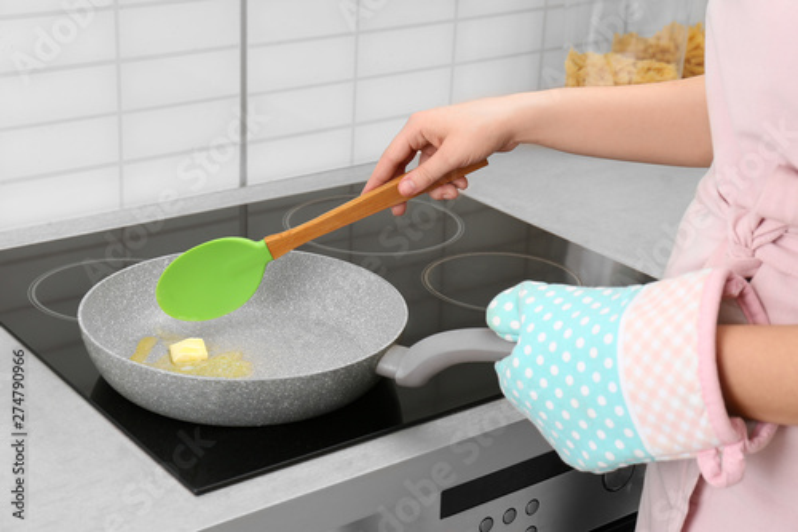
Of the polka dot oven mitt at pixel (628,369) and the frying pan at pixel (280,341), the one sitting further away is the frying pan.
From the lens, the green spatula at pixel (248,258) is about 142 centimetres away.
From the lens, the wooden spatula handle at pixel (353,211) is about 138 centimetres away.
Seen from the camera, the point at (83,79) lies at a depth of 164 centimetres.
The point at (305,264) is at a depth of 152 centimetres.
